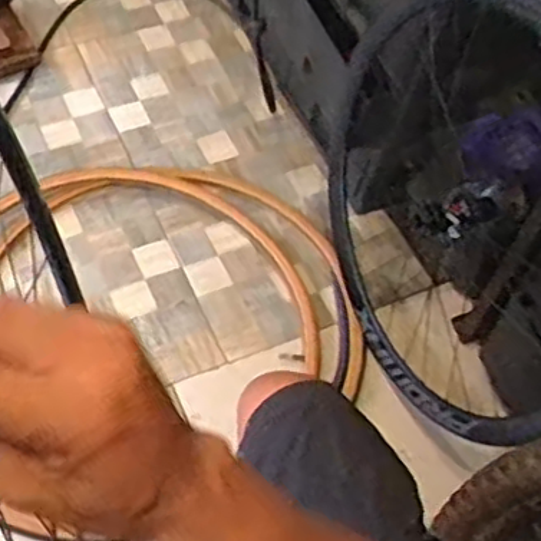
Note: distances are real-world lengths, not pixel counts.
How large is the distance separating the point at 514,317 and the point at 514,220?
18.6 centimetres

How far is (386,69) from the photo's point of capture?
128.2 centimetres

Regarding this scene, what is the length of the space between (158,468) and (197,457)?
0.038 m

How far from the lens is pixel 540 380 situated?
4.083ft

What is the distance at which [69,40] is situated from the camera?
169.2cm

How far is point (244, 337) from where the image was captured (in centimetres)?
134.2

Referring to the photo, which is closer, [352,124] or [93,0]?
[352,124]

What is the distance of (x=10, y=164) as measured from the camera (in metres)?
0.740

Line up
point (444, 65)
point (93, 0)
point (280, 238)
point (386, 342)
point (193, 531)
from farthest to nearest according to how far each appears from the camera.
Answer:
1. point (93, 0)
2. point (280, 238)
3. point (386, 342)
4. point (444, 65)
5. point (193, 531)

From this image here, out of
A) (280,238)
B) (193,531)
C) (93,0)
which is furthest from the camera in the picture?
(93,0)

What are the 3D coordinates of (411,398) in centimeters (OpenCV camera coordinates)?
(20.9, 19.0, 124.2)

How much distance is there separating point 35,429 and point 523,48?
0.858 metres

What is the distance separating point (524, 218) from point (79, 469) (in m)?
0.900

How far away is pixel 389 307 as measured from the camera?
53.41 inches

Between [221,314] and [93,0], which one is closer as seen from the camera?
[221,314]

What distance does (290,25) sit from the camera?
1481mm

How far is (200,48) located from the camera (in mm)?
1713

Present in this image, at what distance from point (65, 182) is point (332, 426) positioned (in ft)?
2.822

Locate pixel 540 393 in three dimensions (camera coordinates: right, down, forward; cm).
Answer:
(40.6, 18.6, 126.1)

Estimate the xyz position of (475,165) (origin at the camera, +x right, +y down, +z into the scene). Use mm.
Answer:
(329, -168, 1332)

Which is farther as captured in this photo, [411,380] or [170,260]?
[170,260]

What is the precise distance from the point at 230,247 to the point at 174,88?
1.381 ft

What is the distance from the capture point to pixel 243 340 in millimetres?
1339
